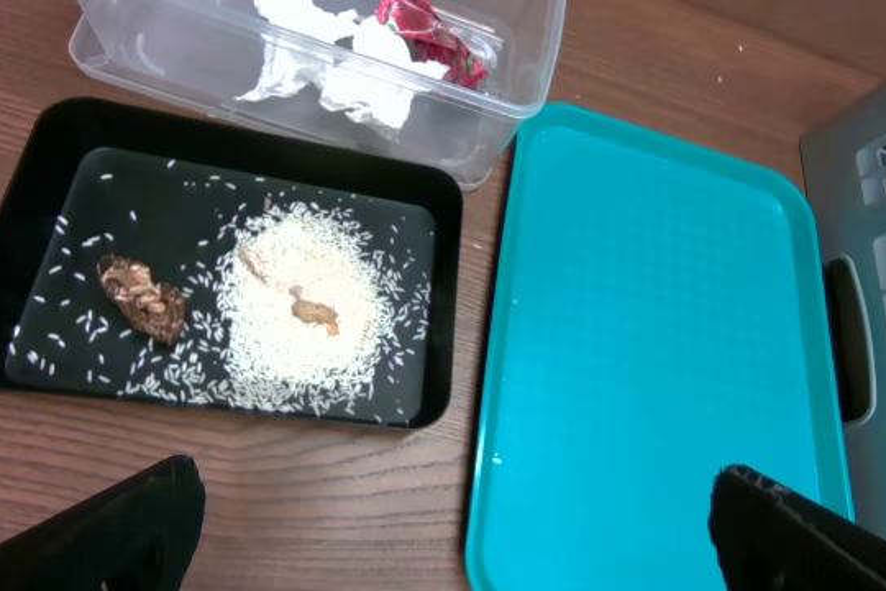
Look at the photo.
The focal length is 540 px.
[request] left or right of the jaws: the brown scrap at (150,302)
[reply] left
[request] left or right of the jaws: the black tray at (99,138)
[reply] left
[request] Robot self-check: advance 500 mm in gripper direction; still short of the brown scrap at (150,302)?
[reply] nope
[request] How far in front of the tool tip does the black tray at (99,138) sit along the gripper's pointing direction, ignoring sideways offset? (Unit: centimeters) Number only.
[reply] 29.1
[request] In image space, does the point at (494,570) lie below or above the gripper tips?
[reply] below
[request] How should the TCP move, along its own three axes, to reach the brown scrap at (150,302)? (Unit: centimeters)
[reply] left by 18.2, down by 6.8, forward by 20.7
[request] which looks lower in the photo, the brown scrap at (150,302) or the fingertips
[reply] the fingertips
